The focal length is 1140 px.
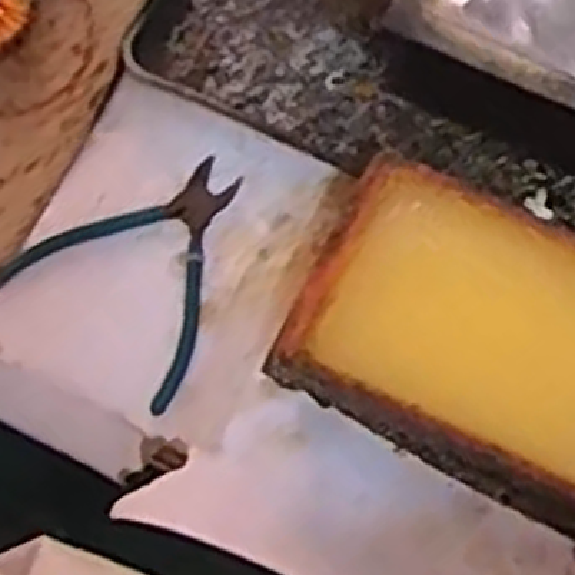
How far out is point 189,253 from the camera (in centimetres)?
68.6

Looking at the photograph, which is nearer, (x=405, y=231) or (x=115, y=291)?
(x=405, y=231)

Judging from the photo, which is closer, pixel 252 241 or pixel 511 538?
pixel 511 538

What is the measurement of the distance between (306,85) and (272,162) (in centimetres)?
5.6

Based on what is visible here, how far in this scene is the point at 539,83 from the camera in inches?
23.95

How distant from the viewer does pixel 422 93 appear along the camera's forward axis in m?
0.706

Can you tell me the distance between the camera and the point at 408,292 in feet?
1.999

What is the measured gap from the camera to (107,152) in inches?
28.03

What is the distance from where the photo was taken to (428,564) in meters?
0.604

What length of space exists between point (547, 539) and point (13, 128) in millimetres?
418

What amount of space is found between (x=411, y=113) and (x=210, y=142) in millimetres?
122

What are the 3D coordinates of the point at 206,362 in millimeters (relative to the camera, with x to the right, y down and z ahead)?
(-45, 43, 662)

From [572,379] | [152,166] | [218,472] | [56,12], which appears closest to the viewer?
[572,379]

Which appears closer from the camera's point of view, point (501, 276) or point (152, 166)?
point (501, 276)

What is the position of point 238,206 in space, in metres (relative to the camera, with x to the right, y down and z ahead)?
(-0.028, -0.047, 0.696)

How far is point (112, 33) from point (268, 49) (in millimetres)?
97

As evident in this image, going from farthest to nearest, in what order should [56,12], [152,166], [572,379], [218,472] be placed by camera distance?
1. [56,12]
2. [152,166]
3. [218,472]
4. [572,379]

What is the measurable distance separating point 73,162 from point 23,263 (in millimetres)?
69

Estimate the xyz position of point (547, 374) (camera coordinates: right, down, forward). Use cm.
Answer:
(13.5, 4.5, 58.4)

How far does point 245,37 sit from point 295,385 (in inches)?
8.95

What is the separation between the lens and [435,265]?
610 millimetres

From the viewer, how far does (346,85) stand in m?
0.717

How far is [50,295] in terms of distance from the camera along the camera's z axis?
0.690m
